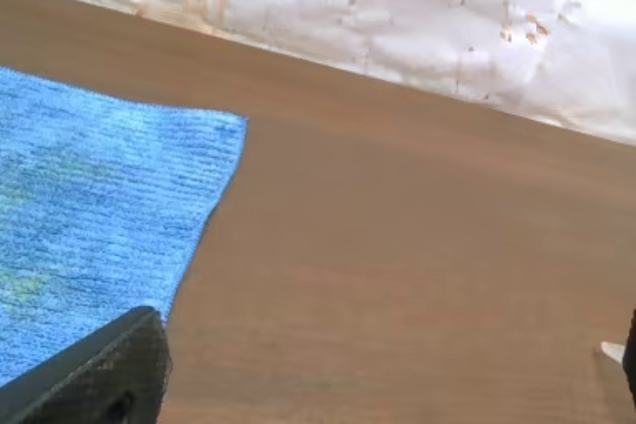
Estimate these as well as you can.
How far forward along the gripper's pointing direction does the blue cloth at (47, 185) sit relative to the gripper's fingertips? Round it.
Around 7 inches forward.

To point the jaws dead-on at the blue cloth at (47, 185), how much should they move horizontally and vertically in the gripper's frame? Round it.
You'd move 8 inches left and 4 inches down.

